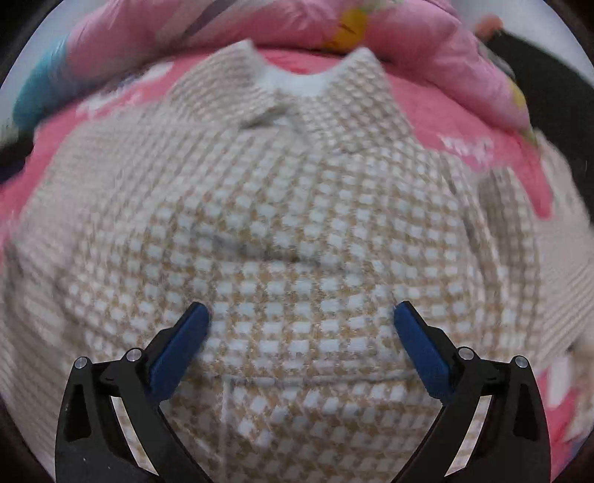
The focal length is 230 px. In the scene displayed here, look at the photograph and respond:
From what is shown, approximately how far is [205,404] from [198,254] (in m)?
0.08

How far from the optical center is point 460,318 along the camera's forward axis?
11.2cm

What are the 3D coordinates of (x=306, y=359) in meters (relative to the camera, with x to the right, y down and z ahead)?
(0.002, 0.054, 0.099)

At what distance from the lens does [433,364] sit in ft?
0.23

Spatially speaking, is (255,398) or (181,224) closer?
(255,398)

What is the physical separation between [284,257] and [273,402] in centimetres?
7.7

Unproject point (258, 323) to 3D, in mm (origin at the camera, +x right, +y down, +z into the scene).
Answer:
(-23, 40, 109)

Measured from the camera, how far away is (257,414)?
8.9cm

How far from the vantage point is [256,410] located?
0.295 ft

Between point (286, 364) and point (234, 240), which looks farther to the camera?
point (234, 240)

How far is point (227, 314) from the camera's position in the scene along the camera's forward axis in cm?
11.0

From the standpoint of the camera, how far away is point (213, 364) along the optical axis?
0.10 metres

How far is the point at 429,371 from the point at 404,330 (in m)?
0.03

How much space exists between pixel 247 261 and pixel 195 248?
3.1cm

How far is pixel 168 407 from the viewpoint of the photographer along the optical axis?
0.08 m

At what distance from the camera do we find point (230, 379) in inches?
3.74
